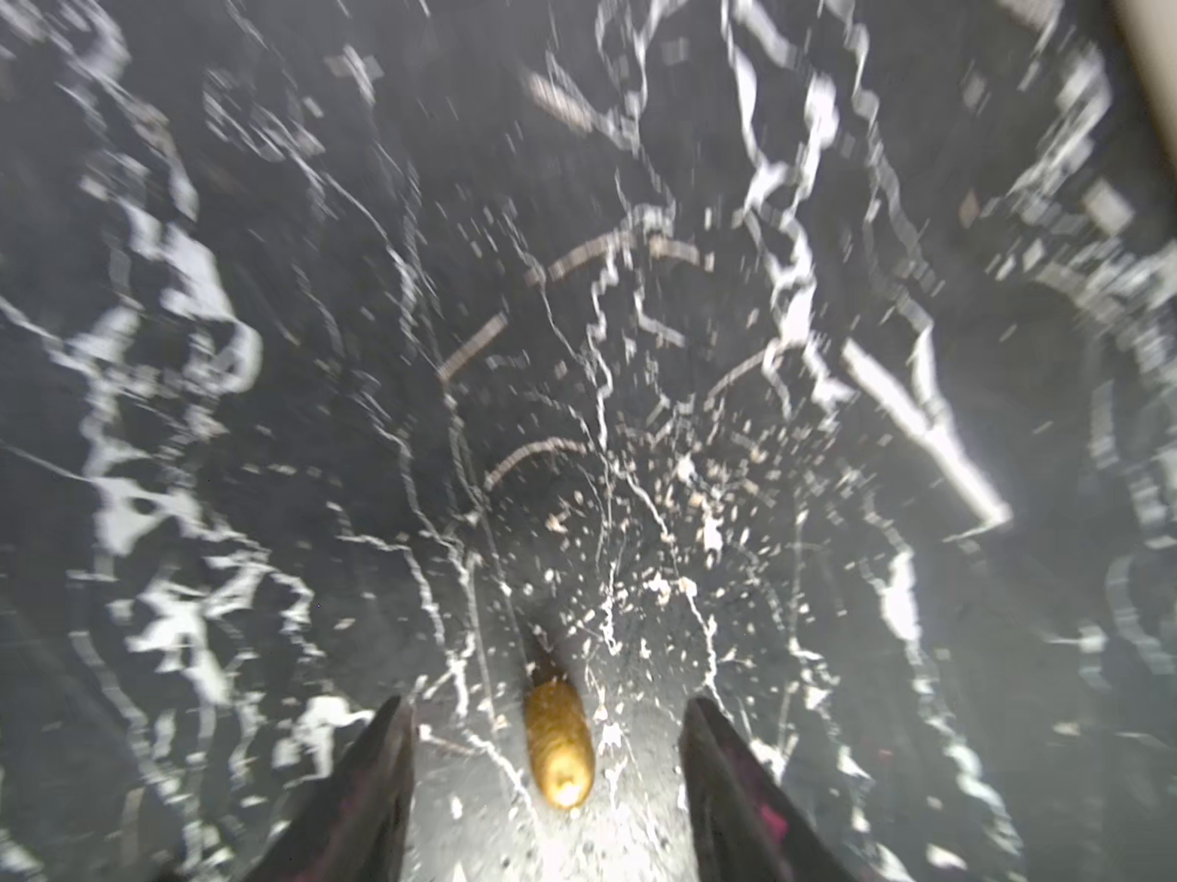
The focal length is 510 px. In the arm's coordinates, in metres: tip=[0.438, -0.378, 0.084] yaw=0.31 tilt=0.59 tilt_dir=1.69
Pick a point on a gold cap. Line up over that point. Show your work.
Gold cap: at (558, 755)
Spot straight below the gripper: (531, 636)
Offset right in the picture ≈ 0.004 m
Offset up in the picture ≈ -0.019 m
Picture right, in the arm's axes = (cos(yaw), sin(yaw)) = (cos(0.31), sin(0.31)) = (0.952, 0.305)
Picture up, in the arm's axes = (-sin(yaw), cos(yaw)) = (-0.305, 0.952)
Move = offset right · picture right + offset up · picture up = 0.004 · (0.952, 0.305) + (-0.019) · (-0.305, 0.952) = (0.010, -0.017) m
Target = tip + move = (0.438, -0.378) + (0.010, -0.017) = (0.448, -0.395) m
Distance to move = √(0.010² + (-0.017)²) = 0.01972 m
Lined up to begin with (within 0.02 m)? 0.01972 < 0.02, so yes
